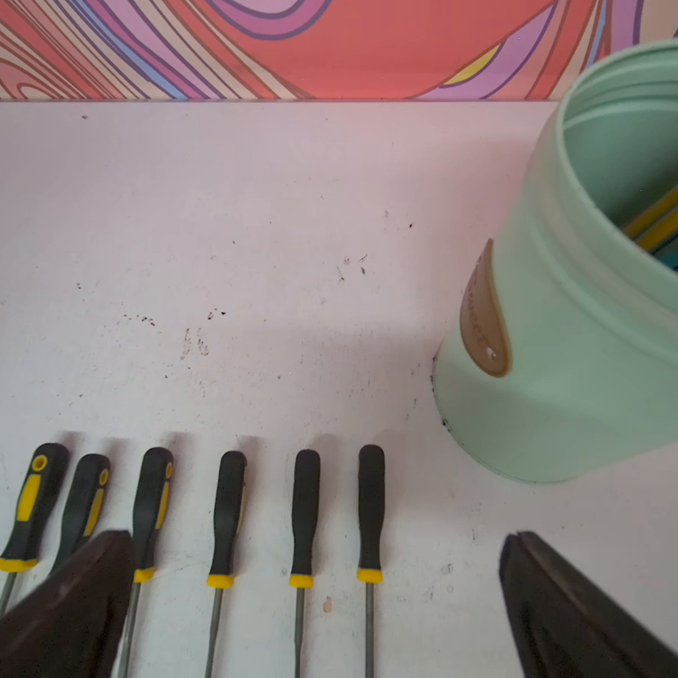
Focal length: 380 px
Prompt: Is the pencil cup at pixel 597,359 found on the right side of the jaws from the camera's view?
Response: Yes.

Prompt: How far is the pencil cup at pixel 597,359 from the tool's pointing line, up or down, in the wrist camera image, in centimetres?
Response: Estimate: 3.2 centimetres up.

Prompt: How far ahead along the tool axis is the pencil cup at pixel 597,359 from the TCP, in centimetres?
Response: 3.7 centimetres or so.

